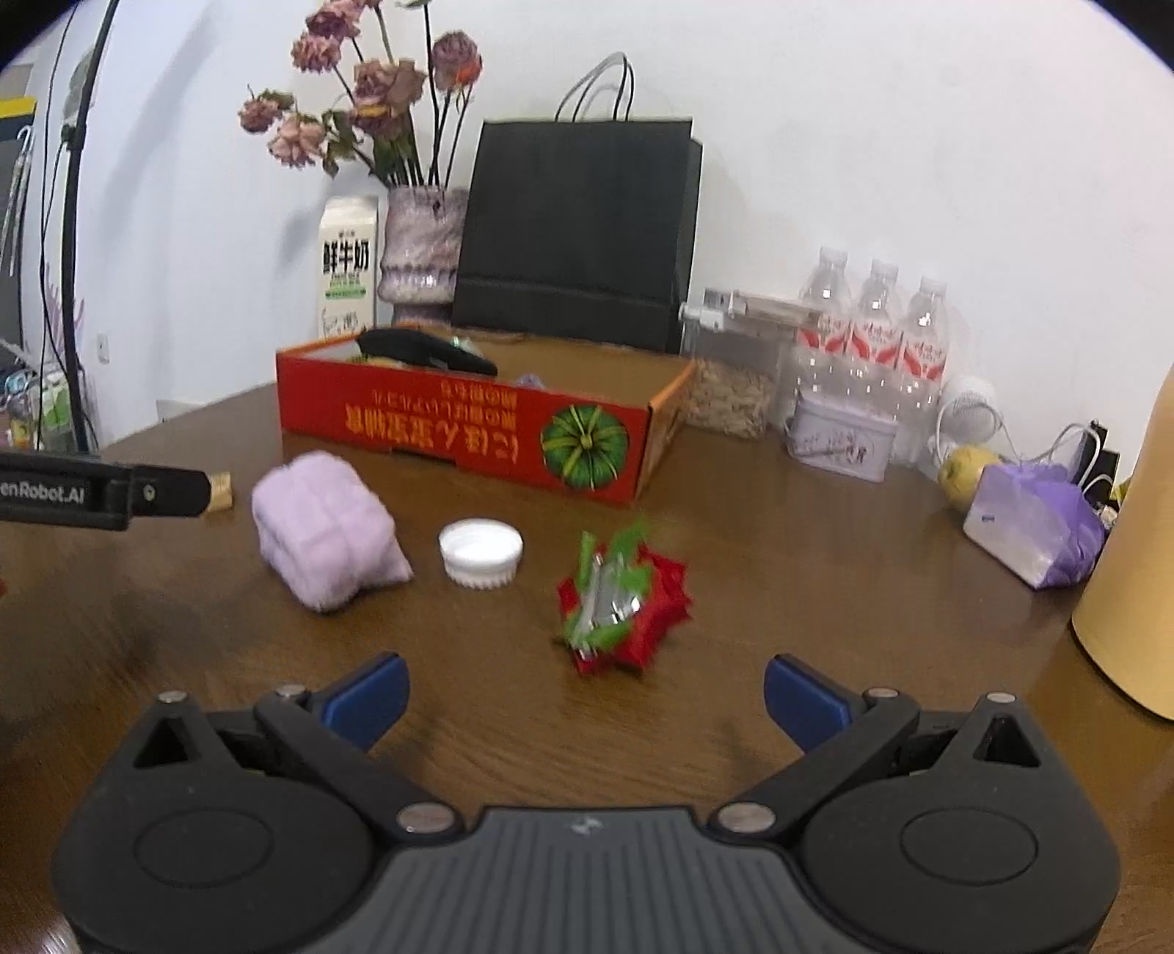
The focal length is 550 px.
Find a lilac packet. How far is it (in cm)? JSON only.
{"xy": [1029, 518], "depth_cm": 33.0}
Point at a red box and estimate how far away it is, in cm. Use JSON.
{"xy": [593, 435], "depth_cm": 34.0}
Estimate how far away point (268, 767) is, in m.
0.07
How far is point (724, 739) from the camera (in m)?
0.19
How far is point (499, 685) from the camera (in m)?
0.20
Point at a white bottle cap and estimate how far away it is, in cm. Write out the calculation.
Location: (483, 551)
Opposite edges: (442, 554), (521, 554)
Size in pixels = 521 − 442 = 79 px
Physical size ≈ 3.8 cm
Distance = focal length × physical size ÷ size in pixels = 550 × 3.8 ÷ 79 = 26.5 cm
